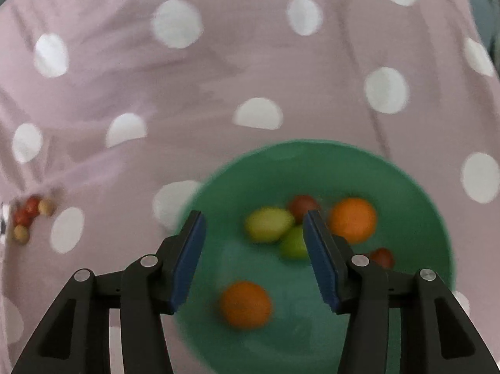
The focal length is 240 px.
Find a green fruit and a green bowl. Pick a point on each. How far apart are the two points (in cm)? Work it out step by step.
Green fruit: at (267, 224), depth ≈ 20.4 cm
Green bowl: at (293, 353), depth ≈ 14.7 cm
Difference in the image plane ≈ 10.8 cm
Depth difference = 20.4 - 14.7 = 5.7 cm
Straight-line distance = sqrt(difference in the image plane^2 + depth difference^2) = sqrt(10.8^2 + 5.7^2) = 12.2 cm
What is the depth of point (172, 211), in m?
0.221
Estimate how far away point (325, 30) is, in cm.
33.5
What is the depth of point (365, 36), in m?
0.307
